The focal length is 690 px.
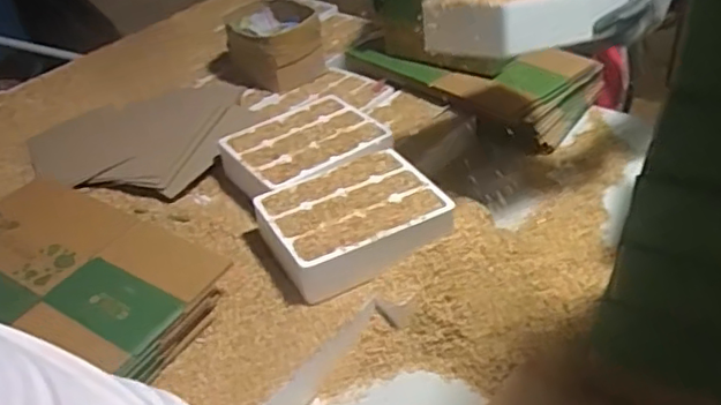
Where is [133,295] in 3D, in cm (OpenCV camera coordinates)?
(-30.6, 12.6, 91.4)

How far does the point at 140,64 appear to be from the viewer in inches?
65.03

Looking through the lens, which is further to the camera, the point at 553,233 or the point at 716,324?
the point at 553,233

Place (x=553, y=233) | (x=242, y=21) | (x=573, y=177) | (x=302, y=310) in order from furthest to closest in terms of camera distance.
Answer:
1. (x=242, y=21)
2. (x=573, y=177)
3. (x=553, y=233)
4. (x=302, y=310)

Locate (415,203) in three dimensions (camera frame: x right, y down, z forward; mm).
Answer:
(79, 1, 992)

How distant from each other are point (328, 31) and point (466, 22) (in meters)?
0.836

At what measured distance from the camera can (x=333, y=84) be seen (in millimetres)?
1459

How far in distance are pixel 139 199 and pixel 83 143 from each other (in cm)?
28.9

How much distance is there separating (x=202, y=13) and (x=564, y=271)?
124.2 centimetres

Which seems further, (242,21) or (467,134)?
(242,21)

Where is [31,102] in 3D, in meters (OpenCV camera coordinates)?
(-0.772, -0.235, 1.561)

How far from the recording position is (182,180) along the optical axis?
1173 mm

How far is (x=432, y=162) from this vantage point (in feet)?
4.174

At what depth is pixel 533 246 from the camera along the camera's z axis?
1045mm

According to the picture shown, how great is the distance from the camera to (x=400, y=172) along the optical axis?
3.492ft

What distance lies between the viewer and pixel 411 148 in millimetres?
1276

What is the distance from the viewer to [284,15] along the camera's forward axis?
1.551 metres

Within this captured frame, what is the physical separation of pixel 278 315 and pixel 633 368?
43.7 centimetres

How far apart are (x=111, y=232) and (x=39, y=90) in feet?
2.426

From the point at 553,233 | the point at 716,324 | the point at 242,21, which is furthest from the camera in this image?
the point at 242,21

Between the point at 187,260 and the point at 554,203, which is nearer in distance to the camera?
the point at 187,260

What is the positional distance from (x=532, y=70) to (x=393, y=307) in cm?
61.4

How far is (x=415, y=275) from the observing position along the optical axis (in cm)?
97.3
